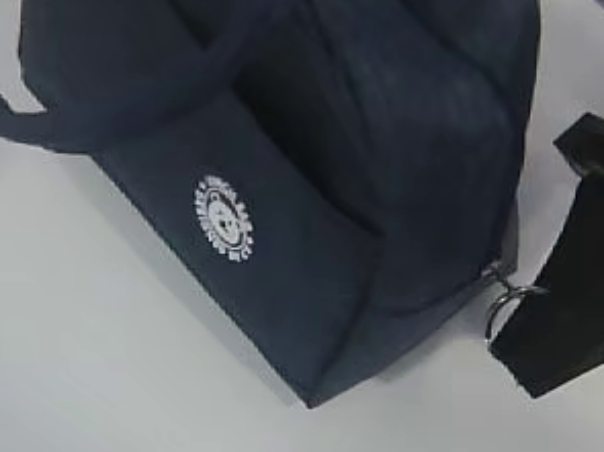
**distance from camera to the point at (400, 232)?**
30.6 cm

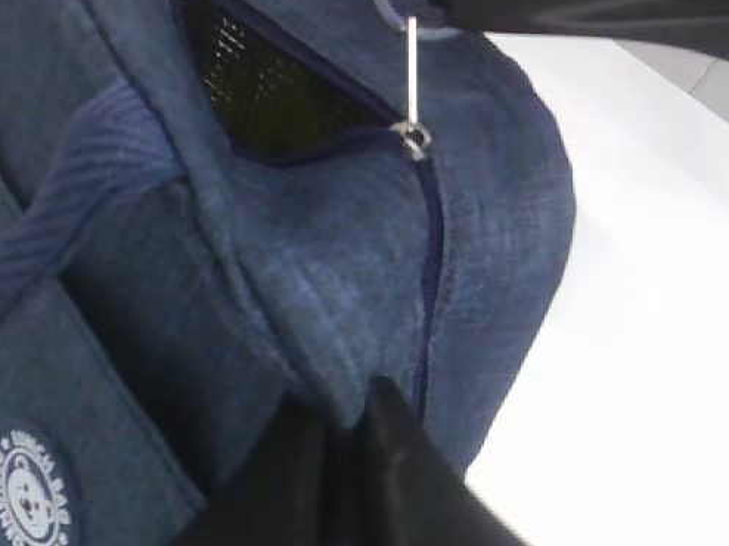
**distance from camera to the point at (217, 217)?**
10.7 cm

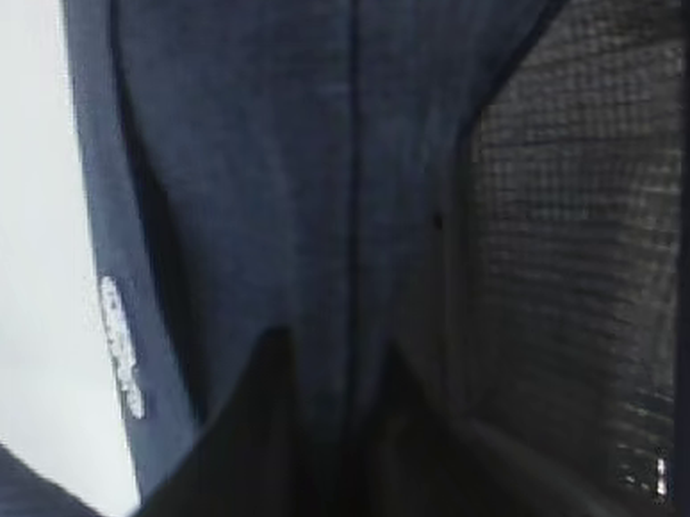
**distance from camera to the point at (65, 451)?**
37.2 cm

